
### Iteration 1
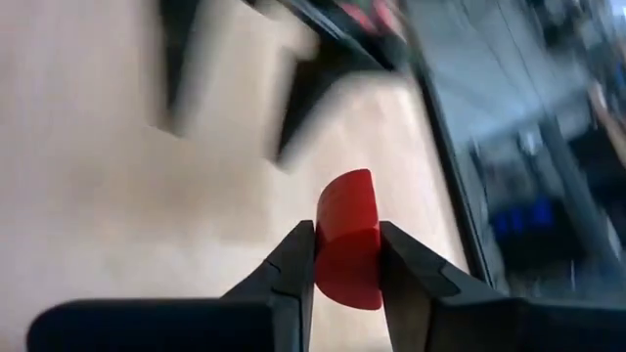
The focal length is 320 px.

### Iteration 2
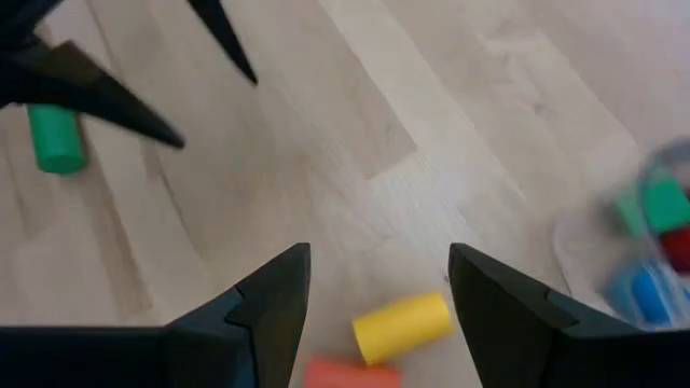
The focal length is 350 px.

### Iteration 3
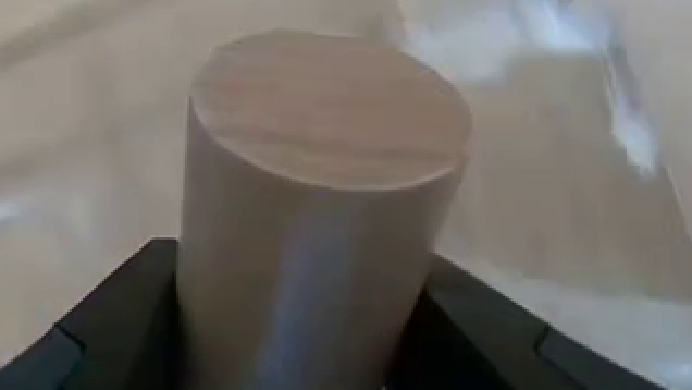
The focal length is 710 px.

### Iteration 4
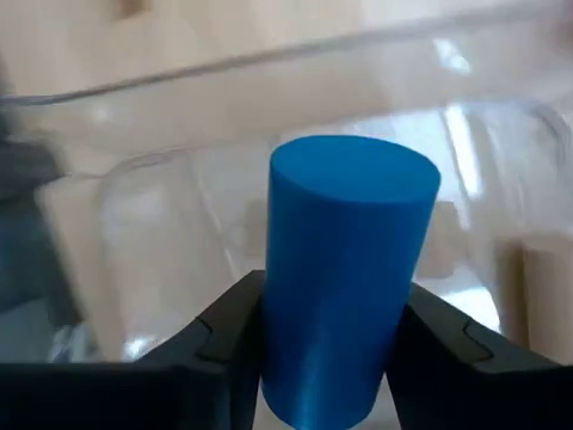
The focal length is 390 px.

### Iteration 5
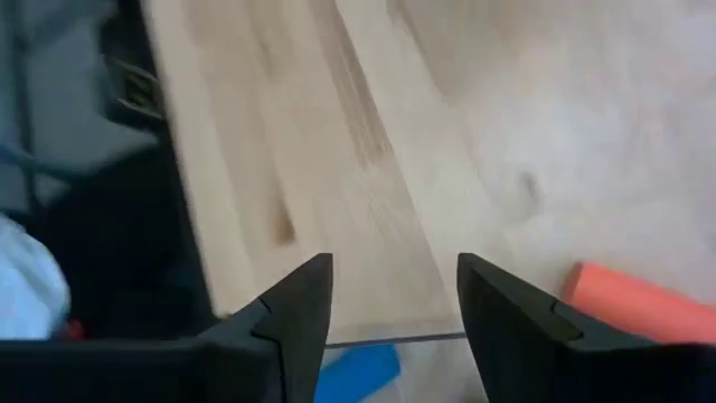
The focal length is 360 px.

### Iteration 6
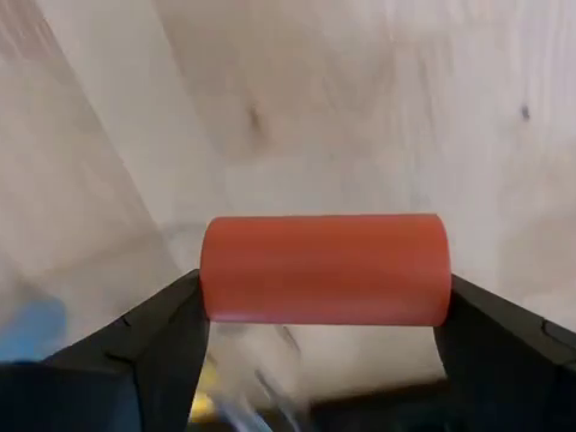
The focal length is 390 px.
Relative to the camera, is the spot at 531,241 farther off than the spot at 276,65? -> yes
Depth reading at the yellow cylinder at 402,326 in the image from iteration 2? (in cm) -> 21.9
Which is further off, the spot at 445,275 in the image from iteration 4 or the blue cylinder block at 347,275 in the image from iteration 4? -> spot at 445,275 in the image from iteration 4
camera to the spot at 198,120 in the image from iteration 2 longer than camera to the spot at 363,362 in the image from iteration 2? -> yes
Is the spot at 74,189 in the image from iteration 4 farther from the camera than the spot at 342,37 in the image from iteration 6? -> yes
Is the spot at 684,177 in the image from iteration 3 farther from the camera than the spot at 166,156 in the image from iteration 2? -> no
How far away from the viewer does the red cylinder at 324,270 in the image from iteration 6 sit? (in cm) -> 8.8
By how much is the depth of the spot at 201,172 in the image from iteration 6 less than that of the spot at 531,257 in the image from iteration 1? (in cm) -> 194.7
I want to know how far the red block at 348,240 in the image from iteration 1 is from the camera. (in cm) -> 8.8
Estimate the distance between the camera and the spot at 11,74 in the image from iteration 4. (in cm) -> 20.5
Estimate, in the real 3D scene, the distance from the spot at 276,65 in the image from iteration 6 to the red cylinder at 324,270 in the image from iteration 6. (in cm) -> 12.0
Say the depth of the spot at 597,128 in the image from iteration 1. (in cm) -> 222.4
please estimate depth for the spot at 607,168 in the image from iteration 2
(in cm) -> 25.8
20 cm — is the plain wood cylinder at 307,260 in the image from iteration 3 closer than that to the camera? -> yes
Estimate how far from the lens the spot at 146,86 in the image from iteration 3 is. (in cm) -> 22.3
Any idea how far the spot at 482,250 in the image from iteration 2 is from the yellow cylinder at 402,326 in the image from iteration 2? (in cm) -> 8.2
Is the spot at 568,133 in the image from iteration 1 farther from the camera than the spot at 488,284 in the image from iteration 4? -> yes
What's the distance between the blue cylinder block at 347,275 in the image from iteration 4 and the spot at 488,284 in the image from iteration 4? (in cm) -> 14.3
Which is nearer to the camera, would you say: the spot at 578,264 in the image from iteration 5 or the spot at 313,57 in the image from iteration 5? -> spot at 578,264 in the image from iteration 5
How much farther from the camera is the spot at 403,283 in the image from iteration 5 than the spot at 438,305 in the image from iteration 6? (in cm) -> 15.9
